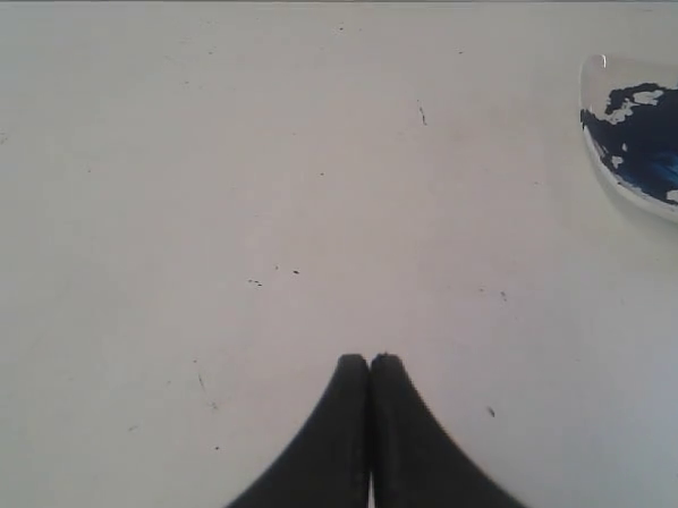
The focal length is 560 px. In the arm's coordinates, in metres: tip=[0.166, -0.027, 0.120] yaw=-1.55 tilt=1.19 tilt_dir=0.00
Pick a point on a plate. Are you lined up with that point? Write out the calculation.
Plate: at (592, 136)
Going straight down, the gripper lands: below the picture
Error right in the picture ~ 0.182 m
Error up in the picture ~ 0.309 m
Picture right, in the arm's axes = (cos(yaw), sin(yaw)) = (cos(-1.55), sin(-1.55)) = (0.021, -1.000)
Picture up, in the arm's axes = (-sin(yaw), cos(yaw)) = (1.000, 0.021)
Move = error right * picture right + error up * picture up = 0.182 * (0.021, -1.000) + 0.309 * (1.000, 0.021) = (0.313, -0.176) m
New position = tip + move = (0.166, -0.027) + (0.313, -0.176) = (0.479, -0.203) m
Distance to move = sqrt(0.313**2 + (-0.176)**2) = 0.359 m
Lined up (within 0.02 m)? 0.359 >= 0.02, so no
